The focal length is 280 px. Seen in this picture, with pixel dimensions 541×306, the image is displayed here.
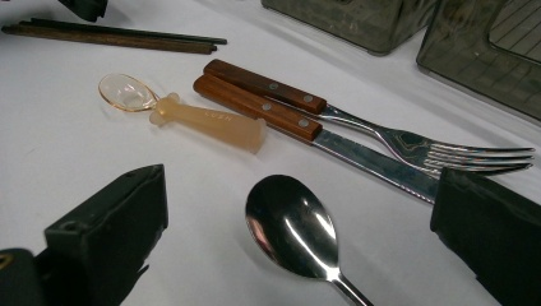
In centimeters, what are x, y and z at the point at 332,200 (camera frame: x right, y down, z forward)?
(3.2, 2.4, 14.1)

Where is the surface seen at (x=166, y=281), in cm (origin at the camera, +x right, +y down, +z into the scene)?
(-4.7, 5.8, 12.5)

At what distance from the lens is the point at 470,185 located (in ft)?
0.24

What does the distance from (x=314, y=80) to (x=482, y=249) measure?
15.2cm

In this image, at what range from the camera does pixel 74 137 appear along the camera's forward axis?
0.19 m

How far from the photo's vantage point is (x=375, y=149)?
159 mm

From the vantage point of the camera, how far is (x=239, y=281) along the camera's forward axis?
0.12m

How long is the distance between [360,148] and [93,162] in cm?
16.3

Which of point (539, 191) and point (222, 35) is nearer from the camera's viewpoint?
point (539, 191)

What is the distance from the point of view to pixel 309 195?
0.13m

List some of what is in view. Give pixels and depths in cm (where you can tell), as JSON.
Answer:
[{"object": "small clear plastic spoon", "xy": [192, 115]}, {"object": "fork", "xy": [356, 120], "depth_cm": 16.8}, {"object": "metal spoon", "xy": [294, 231], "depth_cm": 12.0}, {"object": "knife", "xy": [300, 125], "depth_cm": 16.4}]

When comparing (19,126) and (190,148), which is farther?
(19,126)

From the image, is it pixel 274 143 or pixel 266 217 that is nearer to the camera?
pixel 266 217

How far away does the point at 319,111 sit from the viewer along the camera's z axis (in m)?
0.17

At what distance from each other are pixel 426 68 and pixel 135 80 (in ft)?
0.71

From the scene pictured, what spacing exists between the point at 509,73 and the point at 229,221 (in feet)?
0.58

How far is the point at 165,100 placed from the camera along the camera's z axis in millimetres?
187

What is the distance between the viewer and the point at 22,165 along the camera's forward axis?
0.18m
